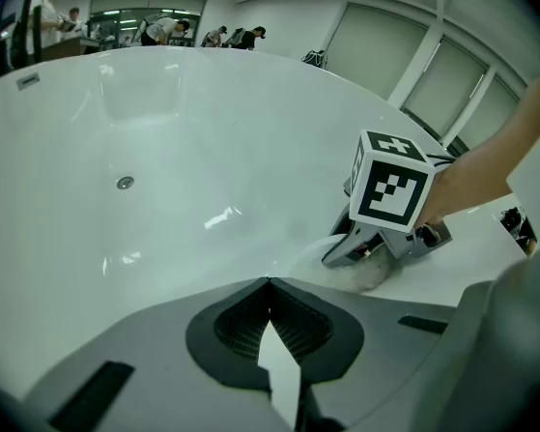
Compare the depth of the spot at pixel (362,155) and the spot at pixel (225,278). Which is farther?

The spot at pixel (225,278) is further away.

Not the pixel distance, the real one: how far is the spot at pixel (336,111) from the spot at pixel (183,127)?

Straight line: 806 mm.

From the camera, how far is the spot at pixel (336,111)?

I'd estimate 228 mm.

Which is at less depth: the spot at pixel (350,192) or the spot at pixel (183,127)?

The spot at pixel (350,192) is closer.

